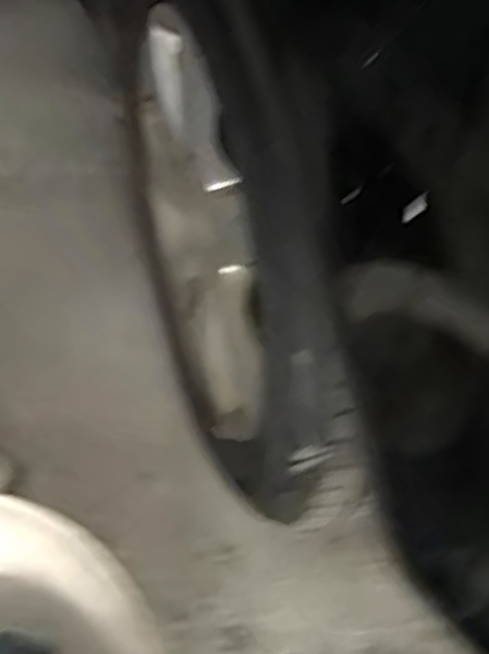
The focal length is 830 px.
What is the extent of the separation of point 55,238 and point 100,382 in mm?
310

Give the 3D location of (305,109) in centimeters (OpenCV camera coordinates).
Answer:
(3.4, -12.1, 45.2)

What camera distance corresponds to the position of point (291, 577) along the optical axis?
90.5 centimetres

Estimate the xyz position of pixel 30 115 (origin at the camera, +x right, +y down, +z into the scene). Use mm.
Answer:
(-387, -383, 1489)

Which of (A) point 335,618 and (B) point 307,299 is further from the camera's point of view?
(A) point 335,618

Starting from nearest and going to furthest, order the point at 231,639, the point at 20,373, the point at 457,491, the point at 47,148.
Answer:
the point at 457,491
the point at 231,639
the point at 20,373
the point at 47,148

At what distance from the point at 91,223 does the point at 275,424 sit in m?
0.76

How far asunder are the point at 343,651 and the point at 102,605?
36.3 centimetres

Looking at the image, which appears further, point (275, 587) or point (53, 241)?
point (53, 241)

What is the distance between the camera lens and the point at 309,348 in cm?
57.6

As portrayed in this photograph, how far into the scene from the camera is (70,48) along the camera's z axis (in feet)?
5.68

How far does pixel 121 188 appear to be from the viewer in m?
1.37

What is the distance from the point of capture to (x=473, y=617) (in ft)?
1.56

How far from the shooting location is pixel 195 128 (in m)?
0.74

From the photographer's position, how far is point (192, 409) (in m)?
1.00

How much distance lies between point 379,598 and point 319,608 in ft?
0.22

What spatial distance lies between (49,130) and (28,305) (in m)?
0.41

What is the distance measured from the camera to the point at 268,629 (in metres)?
0.84

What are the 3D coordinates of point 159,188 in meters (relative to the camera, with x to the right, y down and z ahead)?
(-0.096, -0.157, 0.930)

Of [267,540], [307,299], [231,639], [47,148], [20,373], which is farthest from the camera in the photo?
[47,148]

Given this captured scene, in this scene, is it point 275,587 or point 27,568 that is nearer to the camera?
point 27,568

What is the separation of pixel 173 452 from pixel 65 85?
2.846ft

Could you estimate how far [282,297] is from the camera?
0.61 metres
